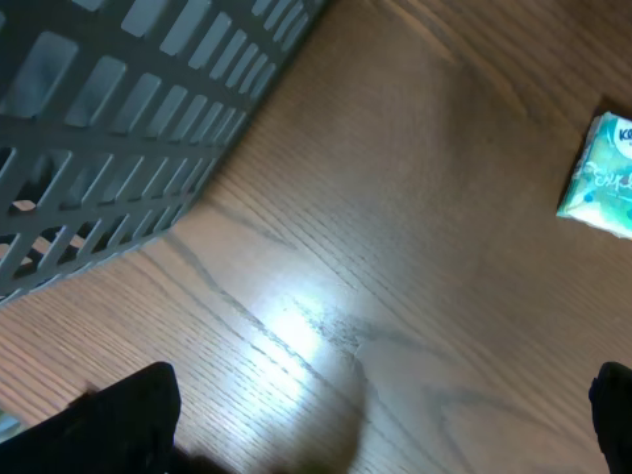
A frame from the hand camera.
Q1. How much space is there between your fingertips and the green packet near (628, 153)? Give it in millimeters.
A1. 264 mm

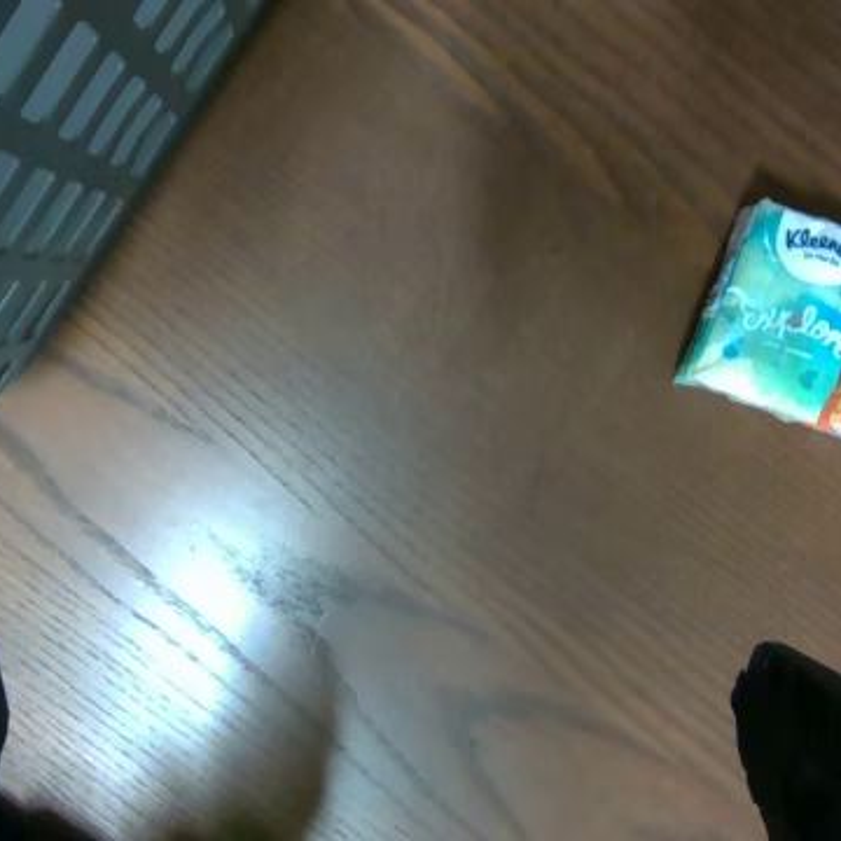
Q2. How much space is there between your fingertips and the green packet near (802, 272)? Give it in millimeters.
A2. 264 mm

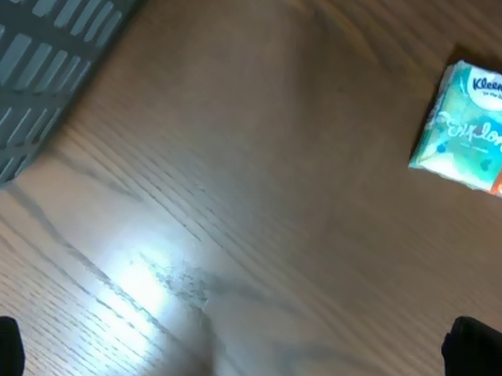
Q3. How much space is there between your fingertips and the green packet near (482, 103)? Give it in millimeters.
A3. 264 mm

